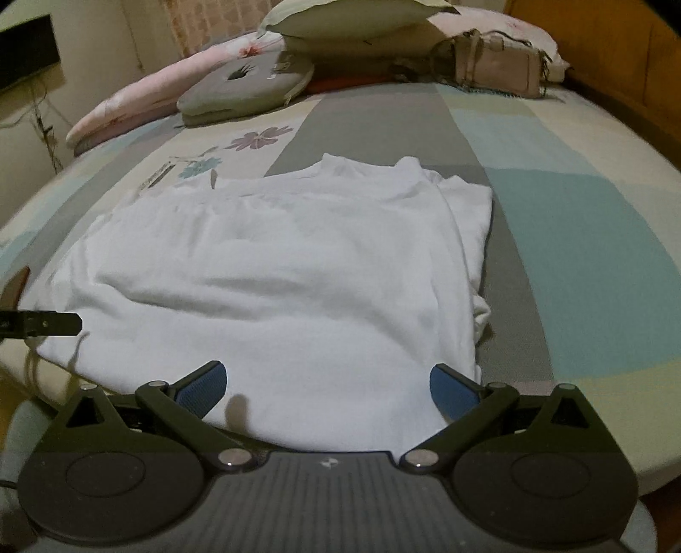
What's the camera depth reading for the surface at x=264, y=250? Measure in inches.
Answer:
8.6 inches
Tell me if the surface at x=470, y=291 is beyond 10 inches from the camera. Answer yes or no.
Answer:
No
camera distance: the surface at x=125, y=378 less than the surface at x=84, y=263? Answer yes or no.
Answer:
Yes
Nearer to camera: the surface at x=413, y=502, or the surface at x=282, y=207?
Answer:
The surface at x=413, y=502
